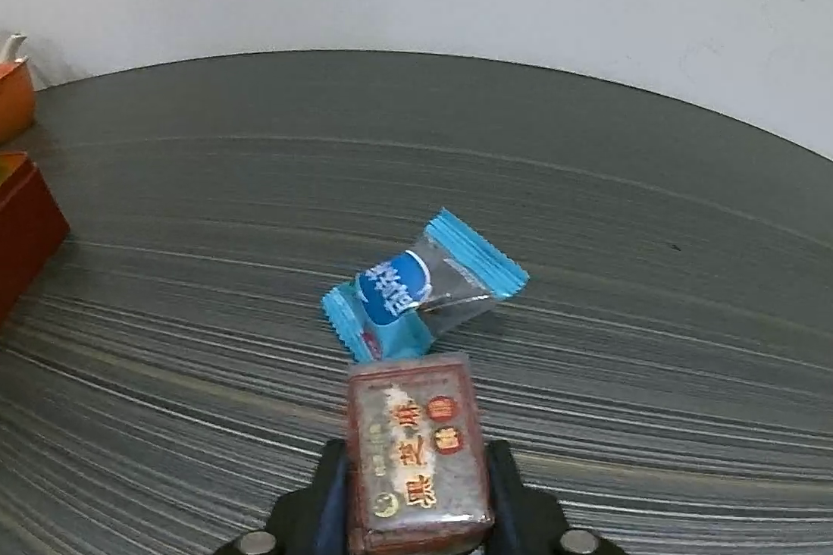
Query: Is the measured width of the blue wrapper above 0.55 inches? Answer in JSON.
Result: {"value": true}
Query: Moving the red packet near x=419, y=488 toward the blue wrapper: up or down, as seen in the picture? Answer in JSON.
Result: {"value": "up"}
